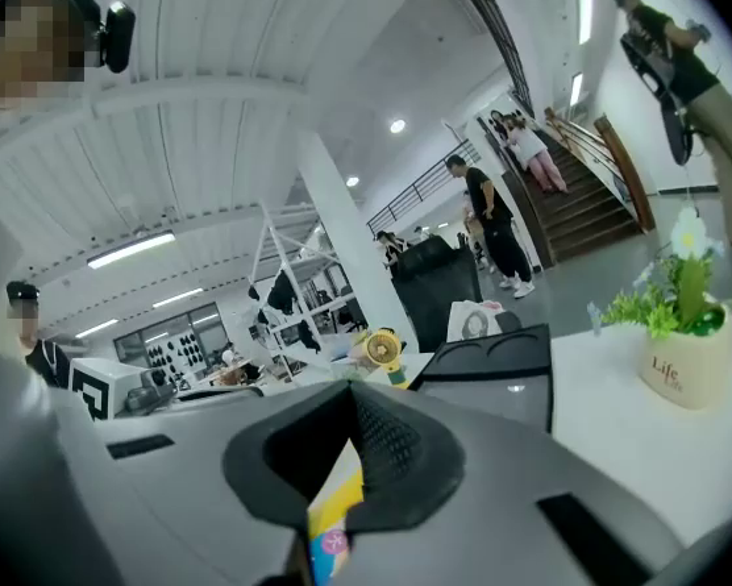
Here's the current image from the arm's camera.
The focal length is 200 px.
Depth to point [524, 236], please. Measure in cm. 213.1 centimetres
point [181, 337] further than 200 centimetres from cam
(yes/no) yes
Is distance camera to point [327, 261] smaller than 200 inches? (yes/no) yes
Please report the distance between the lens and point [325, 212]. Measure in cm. 161.0 centimetres
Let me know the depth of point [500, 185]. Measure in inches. 84.6 inches
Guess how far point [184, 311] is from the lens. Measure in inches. 188.2 inches
